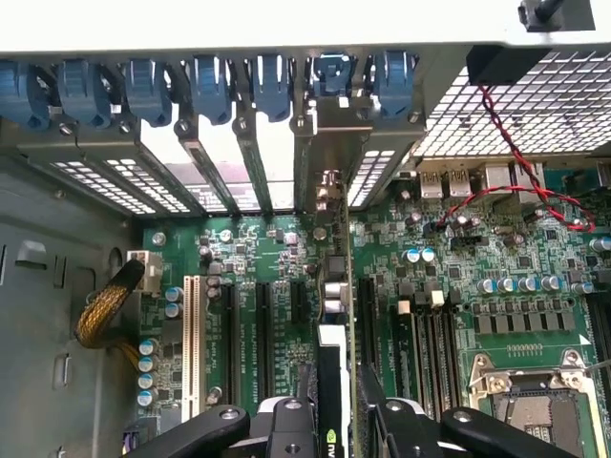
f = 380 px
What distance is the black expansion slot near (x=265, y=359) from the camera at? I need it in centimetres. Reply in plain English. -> 22.0cm, roughly.
